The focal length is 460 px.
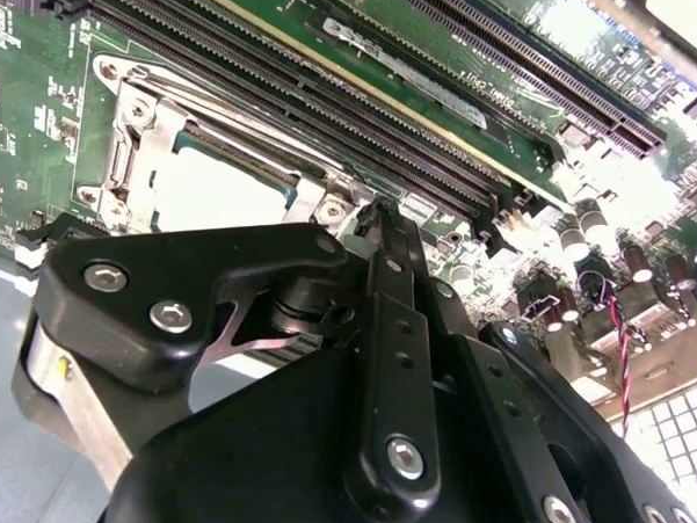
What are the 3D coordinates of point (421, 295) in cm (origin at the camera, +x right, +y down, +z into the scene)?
(1.9, 0.9, 12.2)

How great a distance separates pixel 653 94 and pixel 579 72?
0.082 feet

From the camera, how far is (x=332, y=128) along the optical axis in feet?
0.467

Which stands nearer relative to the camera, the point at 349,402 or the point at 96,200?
the point at 349,402

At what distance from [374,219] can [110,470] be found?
100mm

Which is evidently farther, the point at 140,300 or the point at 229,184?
the point at 229,184

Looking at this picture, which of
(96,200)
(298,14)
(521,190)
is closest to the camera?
(298,14)

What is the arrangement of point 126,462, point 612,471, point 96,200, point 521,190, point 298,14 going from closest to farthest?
point 126,462 < point 612,471 < point 298,14 < point 521,190 < point 96,200

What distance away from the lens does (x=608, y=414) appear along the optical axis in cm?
17.5

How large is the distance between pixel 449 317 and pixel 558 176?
2.04 inches

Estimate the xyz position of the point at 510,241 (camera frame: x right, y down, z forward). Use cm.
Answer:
(5.2, -0.6, 14.6)

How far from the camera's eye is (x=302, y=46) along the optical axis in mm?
98

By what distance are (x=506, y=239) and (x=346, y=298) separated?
0.063m

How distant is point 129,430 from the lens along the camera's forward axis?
0.219 feet

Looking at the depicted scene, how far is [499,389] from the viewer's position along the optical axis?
3.40 inches

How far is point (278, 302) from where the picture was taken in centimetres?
11.2

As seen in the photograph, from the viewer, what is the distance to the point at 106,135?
0.521 feet

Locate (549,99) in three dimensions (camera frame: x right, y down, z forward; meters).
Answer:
(0.057, -0.047, 0.130)

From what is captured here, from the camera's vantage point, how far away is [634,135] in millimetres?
126

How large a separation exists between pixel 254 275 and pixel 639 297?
14.4cm

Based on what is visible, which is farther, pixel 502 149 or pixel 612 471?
pixel 502 149

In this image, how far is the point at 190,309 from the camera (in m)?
0.079
